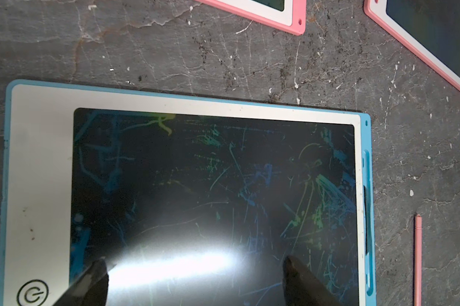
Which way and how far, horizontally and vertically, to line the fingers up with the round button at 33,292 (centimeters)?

left 7.8 centimetres / down 3.0 centimetres

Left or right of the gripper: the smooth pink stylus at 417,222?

right

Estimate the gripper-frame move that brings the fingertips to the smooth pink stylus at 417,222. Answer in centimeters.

right 24.0 centimetres / down 11.1 centimetres / forward 14.0 centimetres

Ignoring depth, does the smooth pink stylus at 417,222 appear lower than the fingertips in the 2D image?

no

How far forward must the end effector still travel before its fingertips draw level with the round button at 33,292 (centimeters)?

around 1.4 centimetres

